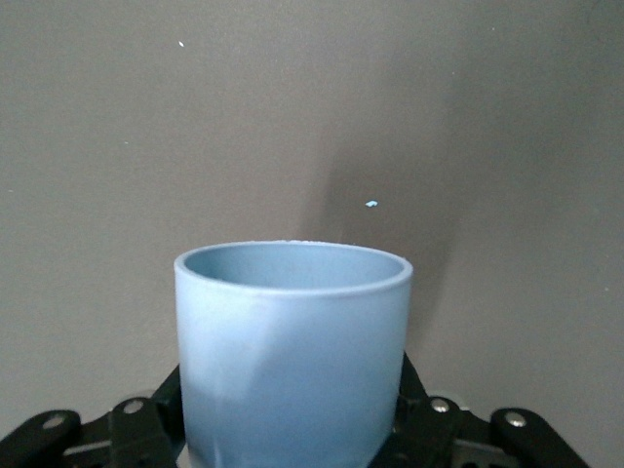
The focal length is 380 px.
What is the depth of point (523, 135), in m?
0.238
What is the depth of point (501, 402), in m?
0.250
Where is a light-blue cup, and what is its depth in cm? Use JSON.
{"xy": [293, 326], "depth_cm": 9.1}
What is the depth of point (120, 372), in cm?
25.4
